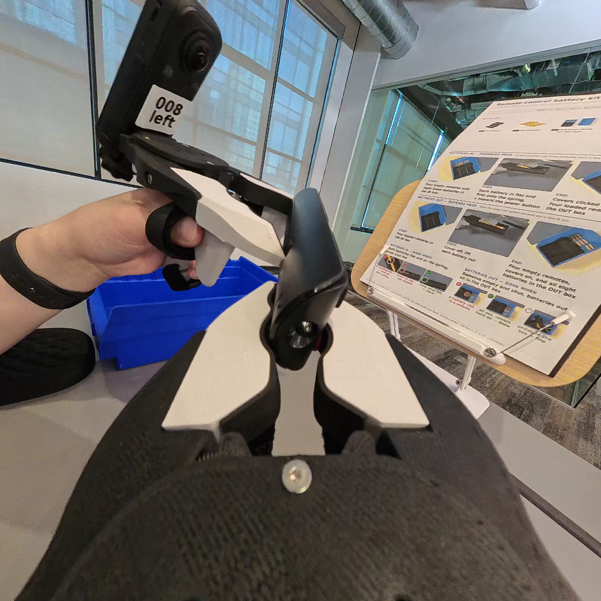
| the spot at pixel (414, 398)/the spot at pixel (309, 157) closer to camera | the spot at pixel (414, 398) |
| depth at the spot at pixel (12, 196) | 1.89 m |
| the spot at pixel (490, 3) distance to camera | 2.12 m |
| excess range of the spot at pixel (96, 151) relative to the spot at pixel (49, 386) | 1.81 m |
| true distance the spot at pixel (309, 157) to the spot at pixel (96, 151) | 2.29 m |
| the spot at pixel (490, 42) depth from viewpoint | 2.13 m |
